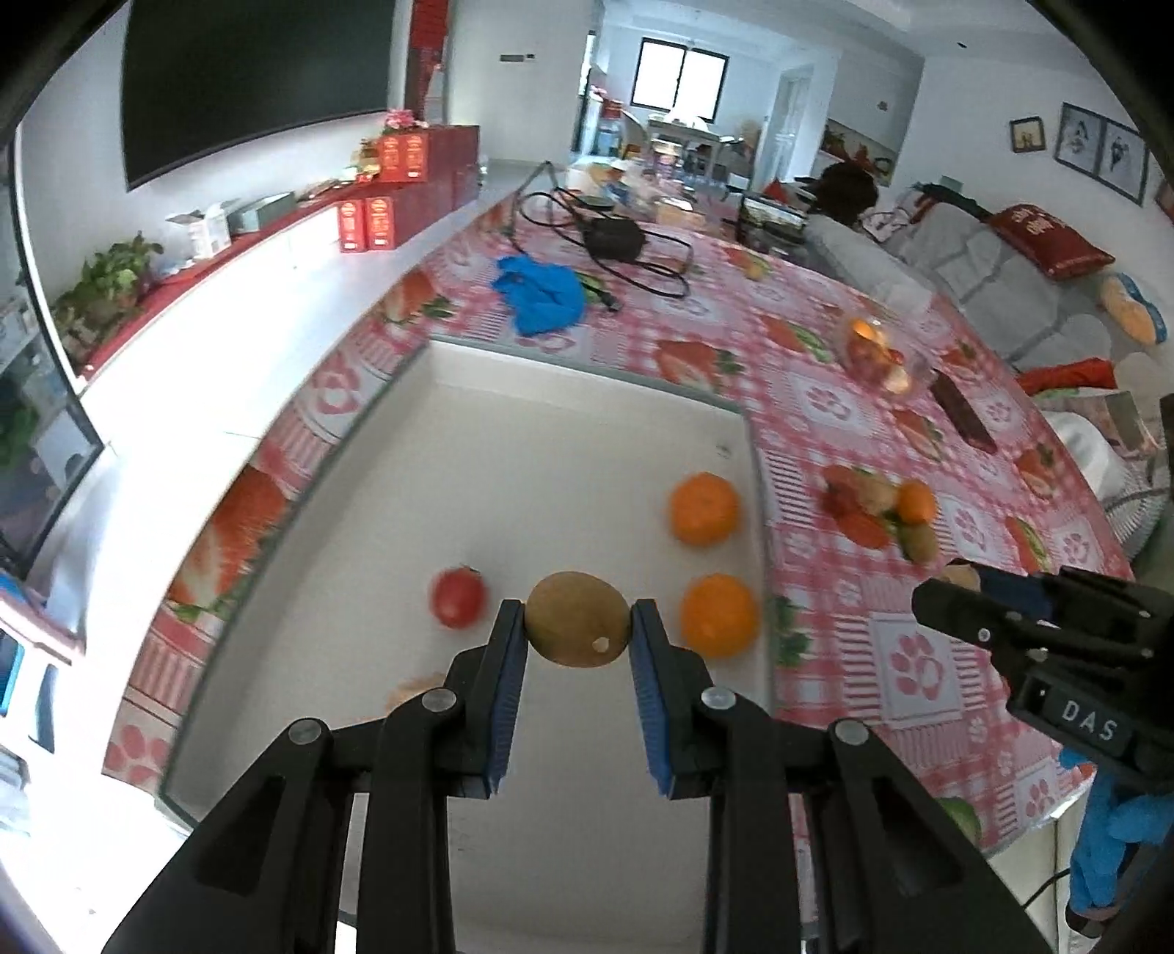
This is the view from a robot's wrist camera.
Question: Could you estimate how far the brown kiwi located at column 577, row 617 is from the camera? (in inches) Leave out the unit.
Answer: 4.2

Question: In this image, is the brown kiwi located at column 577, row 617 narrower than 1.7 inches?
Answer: yes

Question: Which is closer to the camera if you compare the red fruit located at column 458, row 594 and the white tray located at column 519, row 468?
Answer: red fruit

